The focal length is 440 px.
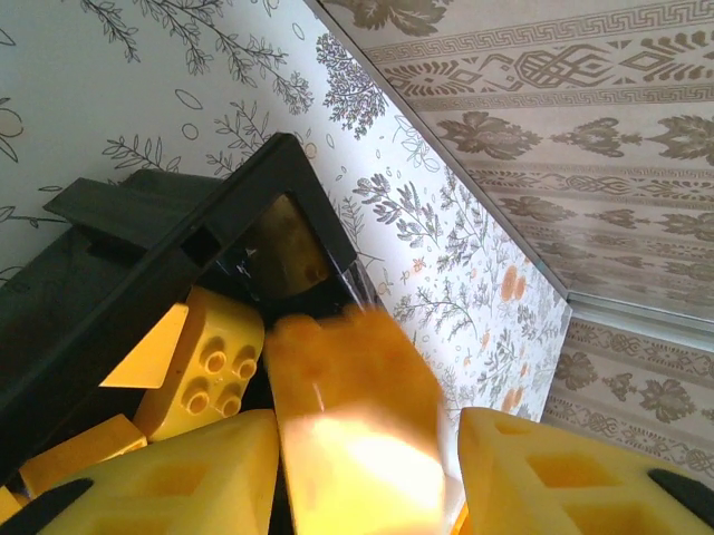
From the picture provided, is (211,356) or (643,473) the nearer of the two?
(643,473)

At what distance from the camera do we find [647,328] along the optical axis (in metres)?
0.692

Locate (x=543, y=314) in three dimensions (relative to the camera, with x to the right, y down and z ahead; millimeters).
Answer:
(254, 65, 602)

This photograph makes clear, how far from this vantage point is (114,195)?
11.3 centimetres

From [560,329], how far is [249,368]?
0.645 meters

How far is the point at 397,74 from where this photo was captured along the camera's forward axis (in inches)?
10.43

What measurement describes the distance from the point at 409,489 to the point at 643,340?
77.4cm

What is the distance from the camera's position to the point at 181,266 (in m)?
0.087

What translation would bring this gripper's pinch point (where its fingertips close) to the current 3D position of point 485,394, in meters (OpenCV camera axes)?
(0.137, 0.106, 0.389)

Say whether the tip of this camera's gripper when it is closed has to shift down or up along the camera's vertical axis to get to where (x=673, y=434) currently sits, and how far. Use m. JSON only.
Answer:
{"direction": "down", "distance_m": 0.220}

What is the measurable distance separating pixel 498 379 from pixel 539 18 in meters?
0.404

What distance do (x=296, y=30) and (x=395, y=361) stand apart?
0.162 metres

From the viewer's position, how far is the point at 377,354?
95mm

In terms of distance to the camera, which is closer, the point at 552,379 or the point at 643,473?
the point at 643,473

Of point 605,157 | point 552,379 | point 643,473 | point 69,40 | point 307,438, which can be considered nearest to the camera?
point 643,473

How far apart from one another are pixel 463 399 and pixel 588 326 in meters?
0.449

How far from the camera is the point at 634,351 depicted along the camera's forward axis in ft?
2.349

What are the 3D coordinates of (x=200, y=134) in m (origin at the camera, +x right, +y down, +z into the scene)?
(-0.062, -0.052, 0.167)

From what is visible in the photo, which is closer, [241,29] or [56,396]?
[56,396]

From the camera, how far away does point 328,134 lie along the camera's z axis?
219 mm

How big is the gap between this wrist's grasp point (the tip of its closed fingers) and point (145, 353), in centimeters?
7.9

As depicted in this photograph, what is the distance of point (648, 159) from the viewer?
0.884ft

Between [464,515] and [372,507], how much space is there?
0.656 feet

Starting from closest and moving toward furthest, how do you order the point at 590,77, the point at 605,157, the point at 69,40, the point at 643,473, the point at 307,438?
the point at 643,473 → the point at 307,438 → the point at 69,40 → the point at 590,77 → the point at 605,157

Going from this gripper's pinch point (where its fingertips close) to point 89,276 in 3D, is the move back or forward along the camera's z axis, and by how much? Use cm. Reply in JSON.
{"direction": "forward", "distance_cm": 2.3}

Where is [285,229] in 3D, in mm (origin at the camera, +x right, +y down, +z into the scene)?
(-21, -11, 123)

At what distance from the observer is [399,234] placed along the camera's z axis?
285 mm
